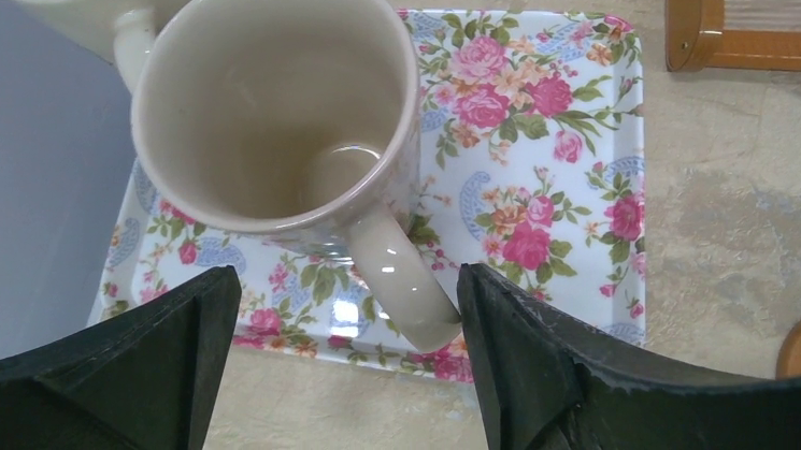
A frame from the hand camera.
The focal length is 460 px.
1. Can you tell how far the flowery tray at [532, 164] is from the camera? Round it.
26 cm
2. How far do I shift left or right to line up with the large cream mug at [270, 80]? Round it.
4 cm left
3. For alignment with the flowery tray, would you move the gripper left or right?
right
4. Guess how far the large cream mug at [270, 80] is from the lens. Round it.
20 cm
